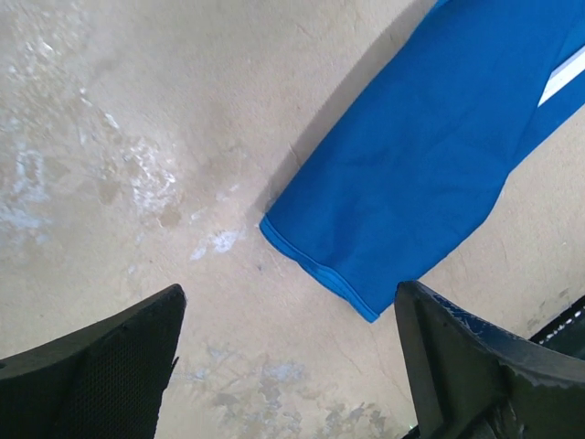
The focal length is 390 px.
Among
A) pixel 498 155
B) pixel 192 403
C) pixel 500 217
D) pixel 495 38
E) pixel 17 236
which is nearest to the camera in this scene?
pixel 495 38

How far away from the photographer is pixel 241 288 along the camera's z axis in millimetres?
270

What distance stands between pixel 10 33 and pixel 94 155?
0.215 feet

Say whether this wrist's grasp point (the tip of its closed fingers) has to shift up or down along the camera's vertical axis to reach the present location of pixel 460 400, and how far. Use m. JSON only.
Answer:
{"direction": "down", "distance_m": 0.019}

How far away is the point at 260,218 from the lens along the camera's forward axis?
0.823 ft

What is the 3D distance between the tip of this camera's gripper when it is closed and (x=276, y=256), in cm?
11.6

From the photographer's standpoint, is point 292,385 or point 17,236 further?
point 292,385

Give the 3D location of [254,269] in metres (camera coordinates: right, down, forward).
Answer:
(-0.025, 0.033, 0.266)

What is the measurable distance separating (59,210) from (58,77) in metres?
0.075

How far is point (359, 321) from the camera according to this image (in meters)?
0.295

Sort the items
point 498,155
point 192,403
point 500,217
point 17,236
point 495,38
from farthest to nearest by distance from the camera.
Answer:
point 192,403, point 500,217, point 17,236, point 498,155, point 495,38

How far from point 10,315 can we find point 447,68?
299 millimetres

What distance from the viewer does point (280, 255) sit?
0.264 m

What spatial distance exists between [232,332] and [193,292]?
0.044m

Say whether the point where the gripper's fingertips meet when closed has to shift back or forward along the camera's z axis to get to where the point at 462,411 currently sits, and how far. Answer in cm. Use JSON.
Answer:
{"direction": "back", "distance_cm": 5.4}

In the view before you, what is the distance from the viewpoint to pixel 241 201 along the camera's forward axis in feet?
0.804

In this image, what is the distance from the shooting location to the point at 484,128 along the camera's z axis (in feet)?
0.685

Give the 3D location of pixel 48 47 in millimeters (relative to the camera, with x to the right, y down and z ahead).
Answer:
(-120, -85, 201)

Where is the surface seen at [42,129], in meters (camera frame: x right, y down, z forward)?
(-0.132, -0.048, 0.216)

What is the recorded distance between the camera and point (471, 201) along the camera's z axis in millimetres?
235

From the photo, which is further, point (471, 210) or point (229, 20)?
point (471, 210)

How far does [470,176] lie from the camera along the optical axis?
22.5 cm

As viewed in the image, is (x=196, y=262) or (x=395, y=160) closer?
(x=395, y=160)

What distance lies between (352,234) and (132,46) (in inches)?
6.25

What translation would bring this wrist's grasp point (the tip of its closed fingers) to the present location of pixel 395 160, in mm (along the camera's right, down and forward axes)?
(56, -60, 70)

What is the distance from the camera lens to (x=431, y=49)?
0.640ft

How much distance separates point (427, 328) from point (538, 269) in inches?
9.11
